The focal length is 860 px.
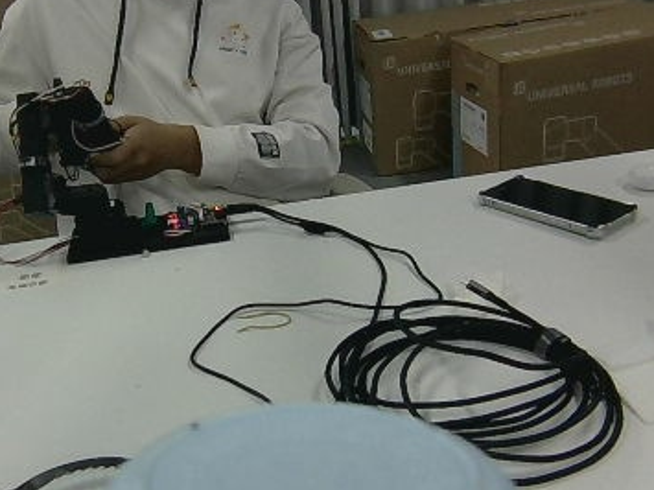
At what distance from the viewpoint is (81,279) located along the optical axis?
0.96 meters

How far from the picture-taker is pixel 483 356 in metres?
0.74

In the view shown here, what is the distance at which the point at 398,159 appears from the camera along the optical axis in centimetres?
308.6

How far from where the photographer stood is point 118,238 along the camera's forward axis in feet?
3.33

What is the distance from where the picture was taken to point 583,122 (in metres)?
2.66

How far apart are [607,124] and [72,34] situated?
72.17 inches

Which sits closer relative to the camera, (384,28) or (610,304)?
(610,304)

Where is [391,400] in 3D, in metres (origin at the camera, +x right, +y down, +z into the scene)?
(0.052, 0.126, 0.701)

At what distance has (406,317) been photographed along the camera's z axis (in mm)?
826

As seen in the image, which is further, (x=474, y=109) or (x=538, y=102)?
(x=474, y=109)

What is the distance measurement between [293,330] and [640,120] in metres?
2.16

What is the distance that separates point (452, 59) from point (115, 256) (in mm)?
2068

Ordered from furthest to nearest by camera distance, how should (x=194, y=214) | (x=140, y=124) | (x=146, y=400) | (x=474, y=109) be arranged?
(x=474, y=109) > (x=140, y=124) > (x=194, y=214) > (x=146, y=400)

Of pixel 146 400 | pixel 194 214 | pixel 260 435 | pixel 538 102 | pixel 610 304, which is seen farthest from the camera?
pixel 538 102

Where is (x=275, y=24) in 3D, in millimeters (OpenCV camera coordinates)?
(-86, -364, 1431)

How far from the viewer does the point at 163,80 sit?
132.6cm

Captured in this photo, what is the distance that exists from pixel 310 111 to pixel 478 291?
69.7cm

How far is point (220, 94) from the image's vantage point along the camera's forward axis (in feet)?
4.41

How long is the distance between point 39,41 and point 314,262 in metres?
0.68

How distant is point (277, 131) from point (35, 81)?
40.0cm

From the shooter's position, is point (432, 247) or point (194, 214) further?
point (194, 214)

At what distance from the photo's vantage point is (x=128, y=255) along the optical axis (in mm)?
1009

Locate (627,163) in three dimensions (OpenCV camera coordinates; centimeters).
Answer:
(37.1, -10.1, 111.9)
